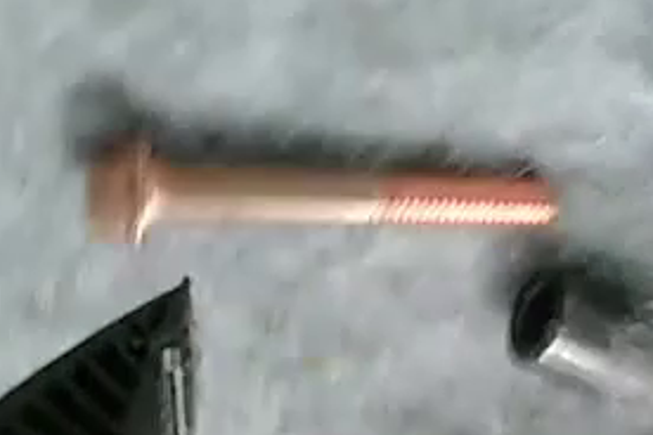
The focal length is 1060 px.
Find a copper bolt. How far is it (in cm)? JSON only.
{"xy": [140, 190], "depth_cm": 18.2}
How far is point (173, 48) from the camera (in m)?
0.178
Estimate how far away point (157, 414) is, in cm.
12.2
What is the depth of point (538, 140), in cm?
18.4
